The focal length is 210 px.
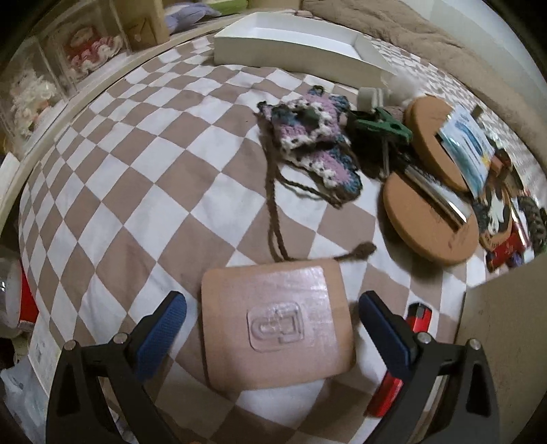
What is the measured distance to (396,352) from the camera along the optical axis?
0.064 meters

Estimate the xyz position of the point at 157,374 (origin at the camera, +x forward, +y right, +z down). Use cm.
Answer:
(8.6, -6.5, 8.0)

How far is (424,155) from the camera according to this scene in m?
0.129

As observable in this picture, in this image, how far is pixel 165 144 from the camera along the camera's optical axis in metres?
0.154

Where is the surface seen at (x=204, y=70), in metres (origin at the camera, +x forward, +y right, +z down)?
(0.216, -0.093, -0.228)

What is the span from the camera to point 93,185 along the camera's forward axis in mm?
134

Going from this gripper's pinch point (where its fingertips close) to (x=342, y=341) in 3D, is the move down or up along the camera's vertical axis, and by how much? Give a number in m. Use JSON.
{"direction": "down", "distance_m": 0.021}

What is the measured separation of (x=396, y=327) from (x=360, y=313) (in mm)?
35

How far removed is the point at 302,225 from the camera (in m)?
0.136

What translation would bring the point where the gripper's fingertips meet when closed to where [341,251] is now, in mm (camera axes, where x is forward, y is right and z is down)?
(1, 46, -24)

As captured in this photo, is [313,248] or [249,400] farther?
[313,248]

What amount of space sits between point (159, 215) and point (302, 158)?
0.371ft

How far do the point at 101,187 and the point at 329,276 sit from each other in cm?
18.9

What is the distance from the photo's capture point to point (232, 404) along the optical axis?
0.085 metres

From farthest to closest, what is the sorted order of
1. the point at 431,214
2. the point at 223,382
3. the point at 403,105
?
the point at 403,105, the point at 431,214, the point at 223,382

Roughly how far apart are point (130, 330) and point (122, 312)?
0.012 m

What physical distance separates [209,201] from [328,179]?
84mm

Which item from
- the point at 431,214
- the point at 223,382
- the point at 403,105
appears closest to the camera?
the point at 223,382

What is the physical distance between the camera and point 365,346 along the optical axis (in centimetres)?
10.5

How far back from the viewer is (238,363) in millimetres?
89

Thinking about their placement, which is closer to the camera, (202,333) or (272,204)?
(202,333)

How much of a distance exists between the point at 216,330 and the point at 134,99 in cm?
28.4

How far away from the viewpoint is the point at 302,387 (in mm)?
93

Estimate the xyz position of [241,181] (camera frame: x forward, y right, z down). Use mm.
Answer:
(144, -21, -37)

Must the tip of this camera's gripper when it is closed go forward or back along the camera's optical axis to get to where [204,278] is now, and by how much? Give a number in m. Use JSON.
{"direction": "back", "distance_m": 0.024}

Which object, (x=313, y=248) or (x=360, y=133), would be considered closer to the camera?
(x=313, y=248)

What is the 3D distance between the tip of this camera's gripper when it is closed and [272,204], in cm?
5.5
